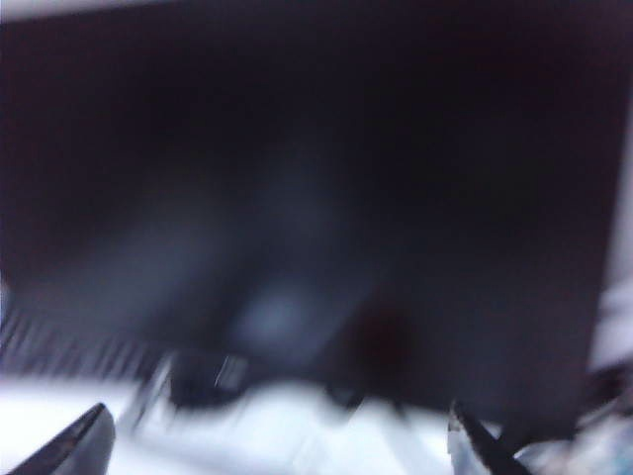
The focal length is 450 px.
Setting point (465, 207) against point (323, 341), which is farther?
point (323, 341)

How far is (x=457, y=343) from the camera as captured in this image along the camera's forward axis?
0.290m

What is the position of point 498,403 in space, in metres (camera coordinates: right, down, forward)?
(0.120, 0.113, 0.307)

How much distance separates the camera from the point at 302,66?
230 millimetres

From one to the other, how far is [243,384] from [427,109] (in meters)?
0.356

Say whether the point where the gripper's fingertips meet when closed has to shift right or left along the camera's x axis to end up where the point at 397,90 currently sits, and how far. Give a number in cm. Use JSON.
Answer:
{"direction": "right", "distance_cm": 4.5}

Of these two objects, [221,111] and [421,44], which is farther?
[221,111]

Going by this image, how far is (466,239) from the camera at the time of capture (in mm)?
247

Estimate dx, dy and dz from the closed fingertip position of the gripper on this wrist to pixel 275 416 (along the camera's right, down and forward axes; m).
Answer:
(-0.038, 0.142, 0.354)

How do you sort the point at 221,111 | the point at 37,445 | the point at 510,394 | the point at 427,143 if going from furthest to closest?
the point at 37,445 → the point at 510,394 → the point at 221,111 → the point at 427,143

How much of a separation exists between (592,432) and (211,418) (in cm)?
36.0

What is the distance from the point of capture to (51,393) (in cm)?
51.2

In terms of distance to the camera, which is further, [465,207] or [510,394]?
[510,394]

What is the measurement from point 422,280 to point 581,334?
0.091 m

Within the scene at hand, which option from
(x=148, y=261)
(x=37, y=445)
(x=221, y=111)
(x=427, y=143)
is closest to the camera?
(x=427, y=143)

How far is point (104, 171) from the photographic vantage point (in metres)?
0.326

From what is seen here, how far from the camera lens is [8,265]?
44.4 cm

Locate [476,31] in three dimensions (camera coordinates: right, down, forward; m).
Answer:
(0.066, -0.088, 0.194)

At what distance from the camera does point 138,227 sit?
0.345 m

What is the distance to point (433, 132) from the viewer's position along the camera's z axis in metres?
0.222

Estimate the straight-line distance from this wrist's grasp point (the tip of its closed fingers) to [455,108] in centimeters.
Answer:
16.9

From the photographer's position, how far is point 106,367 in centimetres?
50.5

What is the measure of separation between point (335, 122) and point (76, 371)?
0.445 m

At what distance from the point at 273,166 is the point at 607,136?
170 mm

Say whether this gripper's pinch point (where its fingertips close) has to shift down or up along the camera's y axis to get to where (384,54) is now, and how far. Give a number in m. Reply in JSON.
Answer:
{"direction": "up", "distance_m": 0.122}

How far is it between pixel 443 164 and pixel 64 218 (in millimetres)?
310

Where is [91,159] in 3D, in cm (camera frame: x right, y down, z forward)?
(-16.5, -5.5, 32.4)
